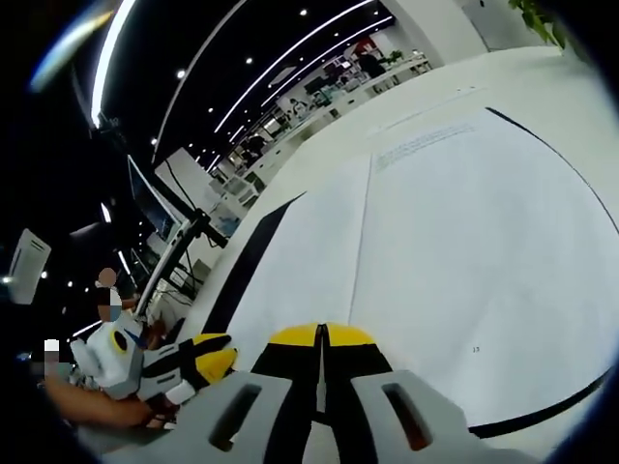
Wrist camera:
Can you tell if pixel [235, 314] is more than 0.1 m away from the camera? Yes
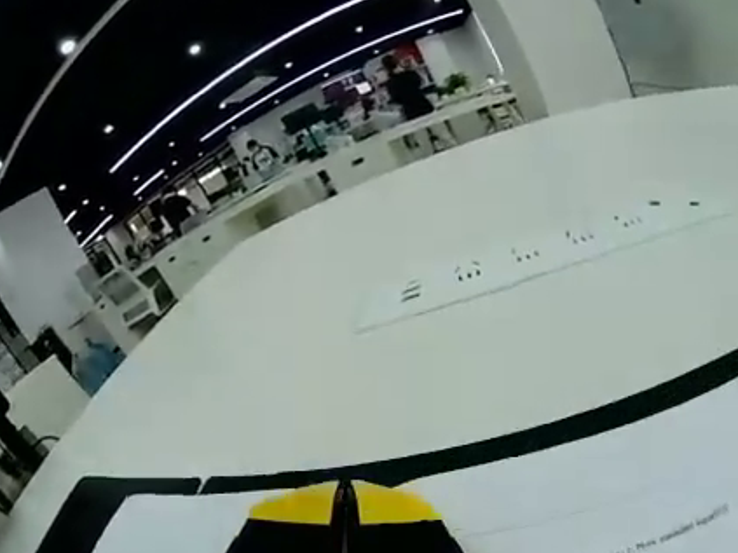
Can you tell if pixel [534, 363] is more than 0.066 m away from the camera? Yes
